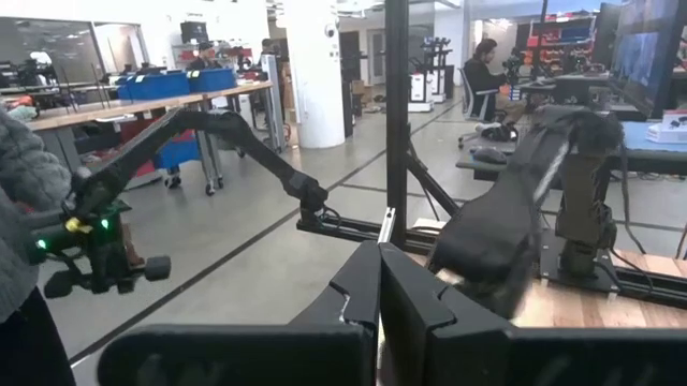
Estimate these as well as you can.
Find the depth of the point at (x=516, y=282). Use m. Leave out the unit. 0.271
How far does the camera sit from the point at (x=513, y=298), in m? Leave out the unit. 0.271
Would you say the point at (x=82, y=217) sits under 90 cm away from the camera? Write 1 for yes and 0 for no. 1
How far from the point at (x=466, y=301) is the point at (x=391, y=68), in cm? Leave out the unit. 66.1
